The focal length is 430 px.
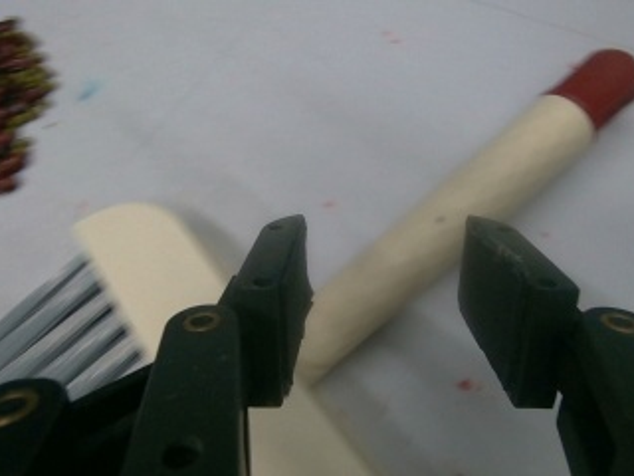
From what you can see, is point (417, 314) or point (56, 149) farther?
point (56, 149)

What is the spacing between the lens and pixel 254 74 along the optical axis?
7.47 inches

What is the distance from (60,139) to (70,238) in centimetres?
5.1

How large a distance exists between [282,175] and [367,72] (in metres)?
0.057

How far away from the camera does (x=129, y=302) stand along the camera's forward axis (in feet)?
0.514

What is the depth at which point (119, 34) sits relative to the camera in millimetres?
217

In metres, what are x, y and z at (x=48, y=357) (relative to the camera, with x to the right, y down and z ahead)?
(-0.094, 0.042, 0.159)

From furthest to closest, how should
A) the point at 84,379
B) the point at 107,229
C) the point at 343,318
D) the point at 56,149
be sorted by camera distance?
the point at 56,149
the point at 107,229
the point at 84,379
the point at 343,318

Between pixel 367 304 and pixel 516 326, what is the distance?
0.202ft

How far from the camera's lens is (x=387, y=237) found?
0.461 feet

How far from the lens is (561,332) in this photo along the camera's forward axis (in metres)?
0.068

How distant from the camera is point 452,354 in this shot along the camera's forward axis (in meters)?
0.130

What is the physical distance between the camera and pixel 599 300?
12.7cm

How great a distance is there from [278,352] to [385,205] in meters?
0.091

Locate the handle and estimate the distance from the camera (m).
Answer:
(486, 167), 0.137 m

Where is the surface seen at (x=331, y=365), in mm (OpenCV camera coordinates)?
(5, 40, 135)

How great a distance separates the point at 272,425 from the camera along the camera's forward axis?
121mm
